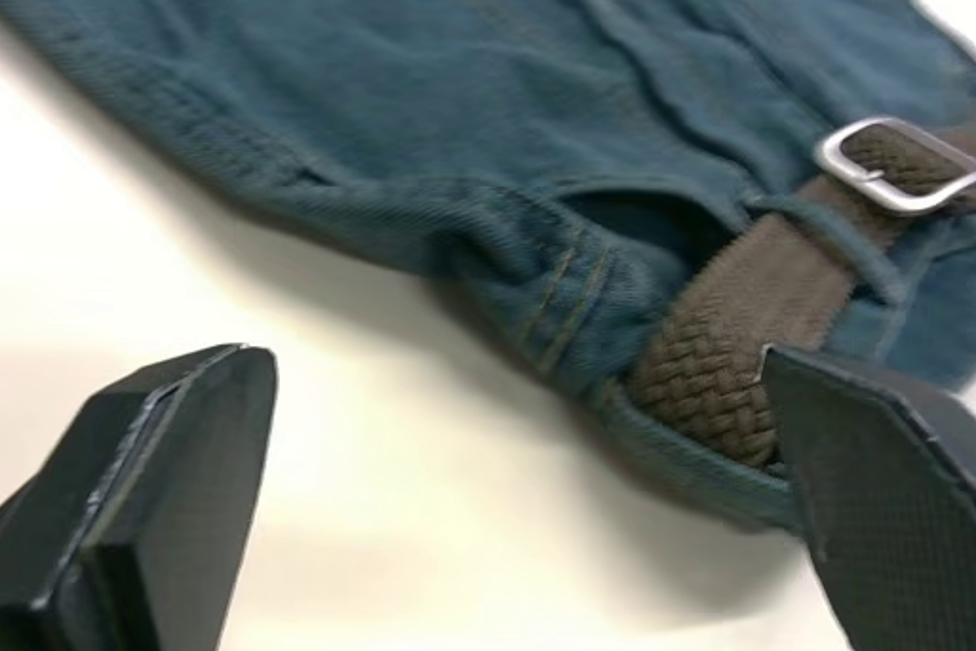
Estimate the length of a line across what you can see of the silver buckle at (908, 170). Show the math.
Real size ~ 4.1 cm
Endpoints: (836, 131), (954, 196)
Size in pixels = sqrt((954 - 836)**2 + (196 - 131)**2) = 135 px
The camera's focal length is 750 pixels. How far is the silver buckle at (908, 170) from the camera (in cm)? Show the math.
Depth = focal length * real size / size in pixels = 750 * 4.1 / 135 = 22.8 cm
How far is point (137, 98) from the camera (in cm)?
18.3
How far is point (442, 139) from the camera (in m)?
0.208
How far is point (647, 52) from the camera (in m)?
0.282
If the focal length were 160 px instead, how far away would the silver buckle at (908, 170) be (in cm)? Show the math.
Depth = focal length * real size / size in pixels = 160 * 4.1 / 135 = 4.9 cm
